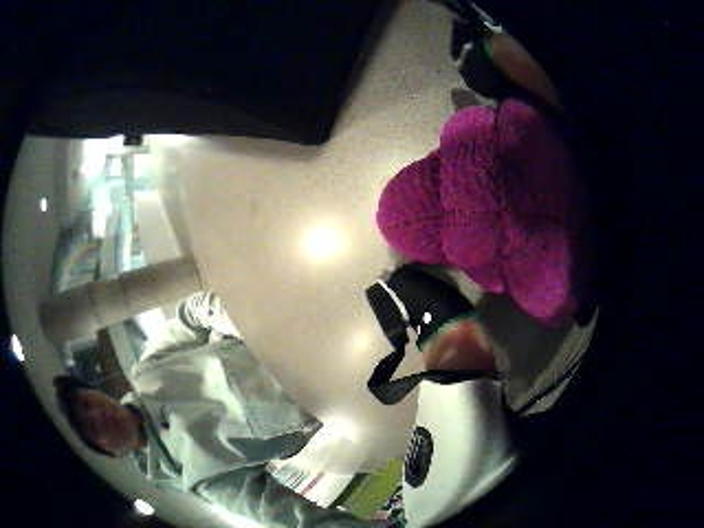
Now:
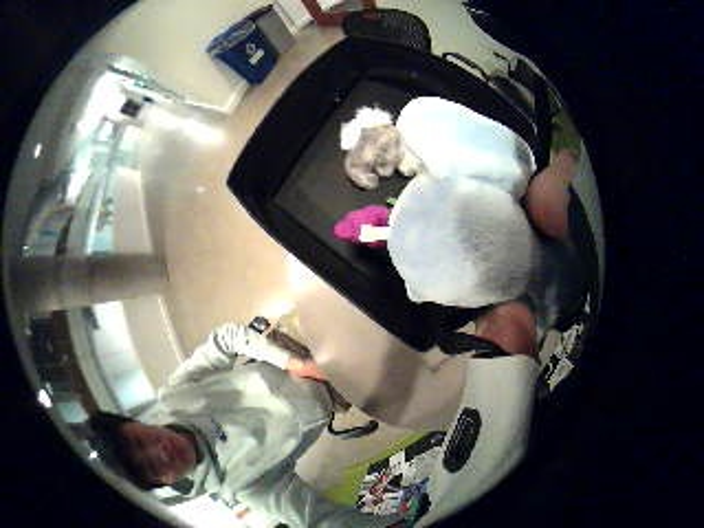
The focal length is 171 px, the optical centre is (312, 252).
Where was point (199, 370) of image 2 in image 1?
[165, 347]
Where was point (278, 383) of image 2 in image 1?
[243, 365]
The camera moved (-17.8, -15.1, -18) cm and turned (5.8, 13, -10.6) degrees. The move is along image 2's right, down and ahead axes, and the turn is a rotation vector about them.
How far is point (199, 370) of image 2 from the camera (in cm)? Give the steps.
Same point in image 1: (165, 347)
Lens distortion: too large to triangulate
Depth: about 40.2 cm
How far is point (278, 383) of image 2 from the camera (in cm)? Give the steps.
Same point in image 1: (243, 365)
Lens distortion: too large to triangulate
Depth: about 44.5 cm
